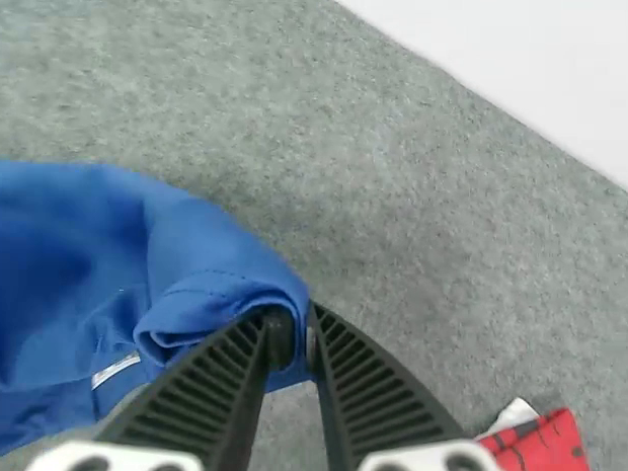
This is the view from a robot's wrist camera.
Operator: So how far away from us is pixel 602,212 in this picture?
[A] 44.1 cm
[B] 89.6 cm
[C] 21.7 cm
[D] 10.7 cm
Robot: A
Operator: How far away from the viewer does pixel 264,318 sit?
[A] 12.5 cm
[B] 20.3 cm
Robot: A
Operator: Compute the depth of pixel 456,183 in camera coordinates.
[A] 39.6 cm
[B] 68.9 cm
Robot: A
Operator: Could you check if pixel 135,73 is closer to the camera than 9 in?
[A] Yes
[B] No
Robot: B
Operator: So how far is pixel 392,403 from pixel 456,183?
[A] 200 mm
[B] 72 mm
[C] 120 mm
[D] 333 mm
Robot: D
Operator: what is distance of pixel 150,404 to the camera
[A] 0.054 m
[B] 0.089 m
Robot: B
